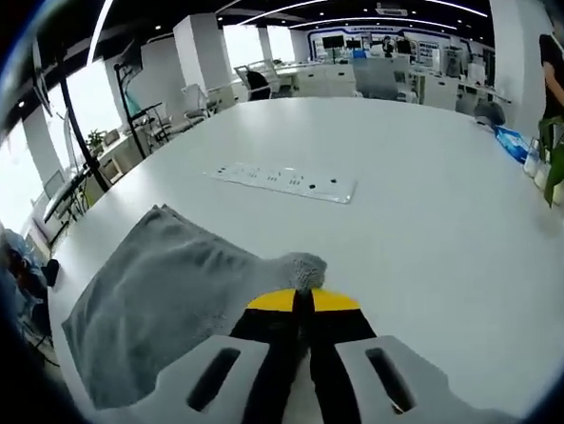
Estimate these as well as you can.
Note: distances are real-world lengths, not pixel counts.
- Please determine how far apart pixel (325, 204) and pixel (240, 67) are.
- 2.470 metres
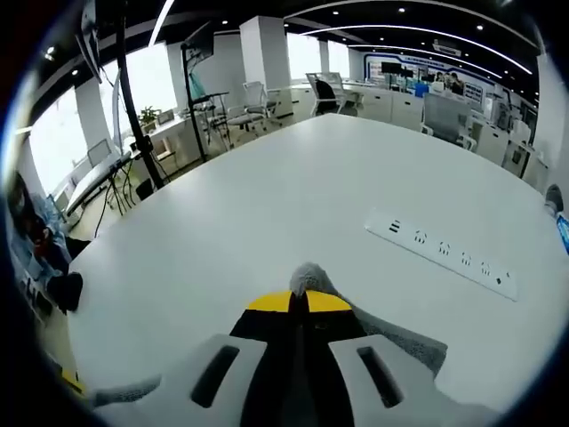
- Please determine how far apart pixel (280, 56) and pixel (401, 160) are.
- 4.290 metres
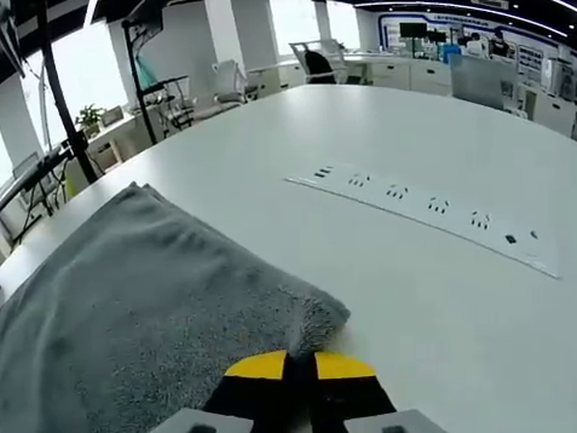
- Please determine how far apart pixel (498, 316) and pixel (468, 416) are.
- 0.068 metres
